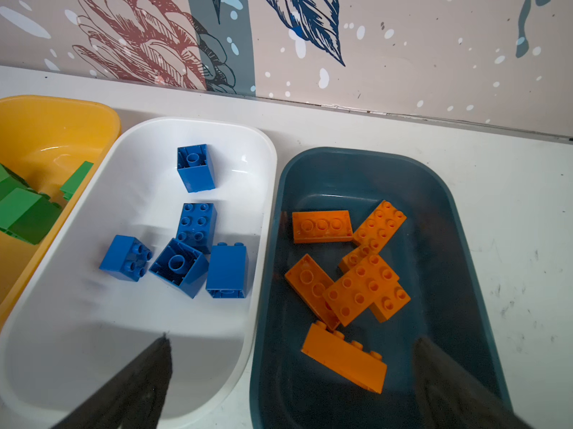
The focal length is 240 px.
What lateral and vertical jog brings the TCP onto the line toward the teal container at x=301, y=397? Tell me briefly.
About 0.9 centimetres right and 13.0 centimetres down.

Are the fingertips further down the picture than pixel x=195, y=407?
No.

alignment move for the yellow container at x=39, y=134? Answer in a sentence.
That's 30.7 centimetres left and 3.3 centimetres up.

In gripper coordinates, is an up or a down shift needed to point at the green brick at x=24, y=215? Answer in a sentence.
In the gripper's own frame, the vertical direction toward the green brick at x=24, y=215 is down.

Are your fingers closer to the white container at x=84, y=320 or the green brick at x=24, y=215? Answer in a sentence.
That's the white container.

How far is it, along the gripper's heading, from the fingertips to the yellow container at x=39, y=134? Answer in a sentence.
The yellow container at x=39, y=134 is 24.4 centimetres ahead.

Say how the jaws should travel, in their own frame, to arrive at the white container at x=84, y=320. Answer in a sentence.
Move the gripper 17.9 centimetres left, 8.7 centimetres down and 8.7 centimetres forward.

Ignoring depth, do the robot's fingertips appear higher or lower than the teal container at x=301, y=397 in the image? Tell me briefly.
The robot's fingertips are higher in the image.

